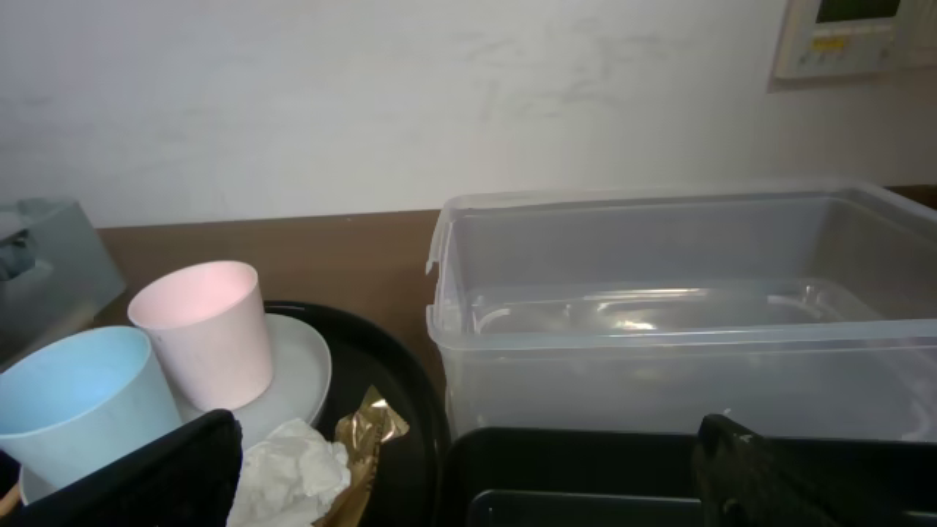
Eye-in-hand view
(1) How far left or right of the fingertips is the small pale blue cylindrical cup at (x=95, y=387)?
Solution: 8.2 inches left
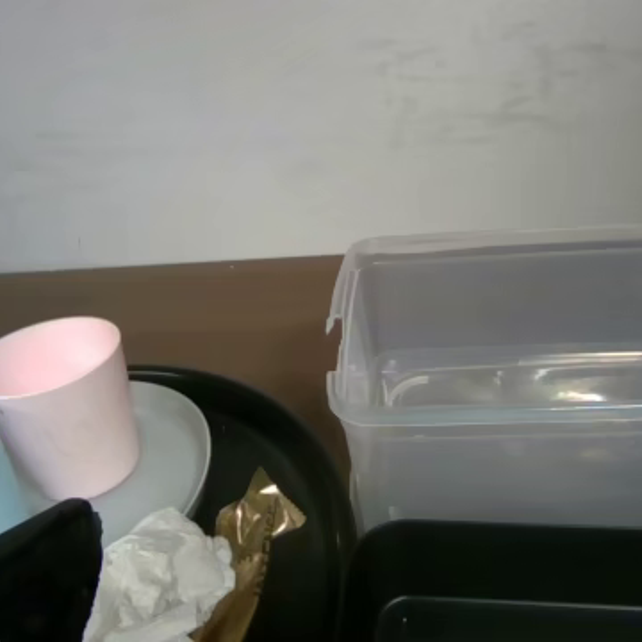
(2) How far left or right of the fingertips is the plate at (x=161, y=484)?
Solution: 4.8 inches left
